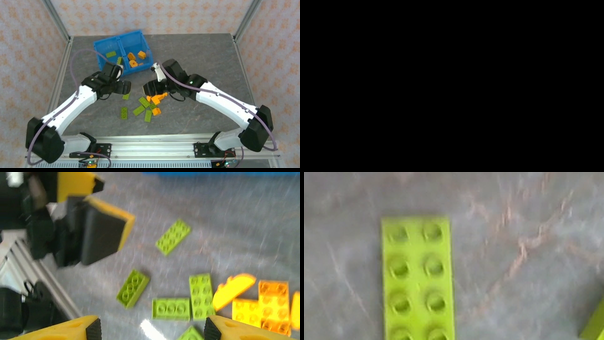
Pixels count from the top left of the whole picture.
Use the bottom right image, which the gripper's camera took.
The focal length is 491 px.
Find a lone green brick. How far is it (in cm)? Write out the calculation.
Position in the image: (418, 287)
Edge pixels: (383, 289), (452, 286)
Span in the image = sqrt((452 - 383)^2 + (289 - 286)^2) = 69 px
Physical span ≈ 3.2 cm
Depth = focal length * physical span / span in the image = 491 * 3.2 / 69 = 22.8 cm
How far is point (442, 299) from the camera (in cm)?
22.3
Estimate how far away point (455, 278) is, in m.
0.235
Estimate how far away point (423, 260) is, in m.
0.227
